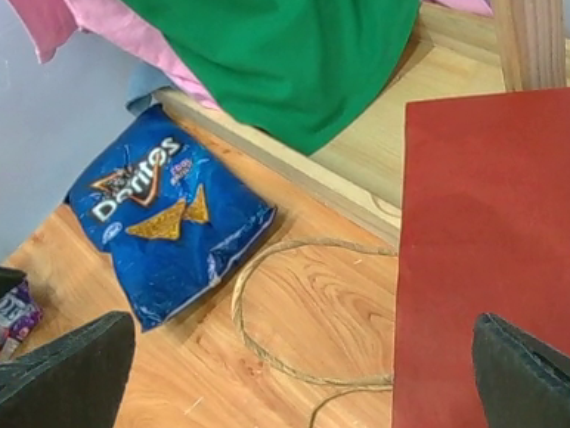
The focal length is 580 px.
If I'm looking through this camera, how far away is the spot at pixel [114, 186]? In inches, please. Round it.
28

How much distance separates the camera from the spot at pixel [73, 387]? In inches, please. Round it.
5

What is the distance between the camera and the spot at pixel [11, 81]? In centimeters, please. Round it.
74

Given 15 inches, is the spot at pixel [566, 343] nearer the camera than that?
yes

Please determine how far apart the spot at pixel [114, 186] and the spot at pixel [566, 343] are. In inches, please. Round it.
23

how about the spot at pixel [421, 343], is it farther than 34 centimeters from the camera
no

